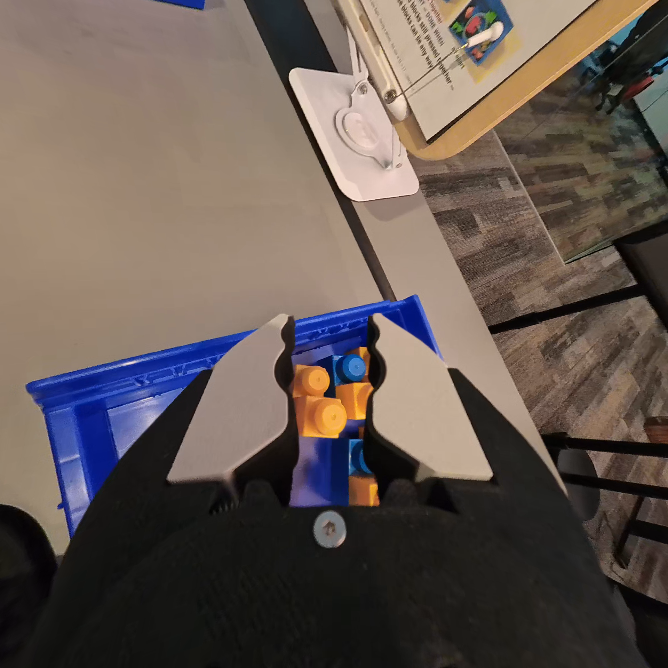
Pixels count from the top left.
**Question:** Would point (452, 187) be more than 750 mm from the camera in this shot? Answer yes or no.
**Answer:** yes

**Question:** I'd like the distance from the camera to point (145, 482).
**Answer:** 61 mm

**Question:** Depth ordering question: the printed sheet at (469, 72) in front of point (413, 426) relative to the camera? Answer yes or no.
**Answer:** no

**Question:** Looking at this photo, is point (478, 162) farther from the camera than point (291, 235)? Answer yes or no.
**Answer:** yes

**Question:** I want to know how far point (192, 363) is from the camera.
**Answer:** 201 mm

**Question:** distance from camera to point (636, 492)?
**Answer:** 1258 mm

